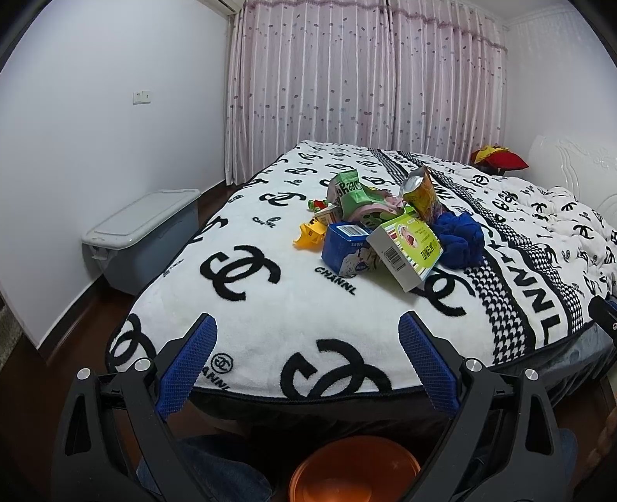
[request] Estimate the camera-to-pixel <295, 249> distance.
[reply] 36.4cm
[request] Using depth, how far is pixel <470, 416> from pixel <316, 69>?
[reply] 256.9cm
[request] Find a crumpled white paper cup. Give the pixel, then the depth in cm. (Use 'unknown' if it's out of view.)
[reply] unknown
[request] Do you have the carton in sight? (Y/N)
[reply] Y
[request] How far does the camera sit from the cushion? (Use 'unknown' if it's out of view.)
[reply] 154.1cm
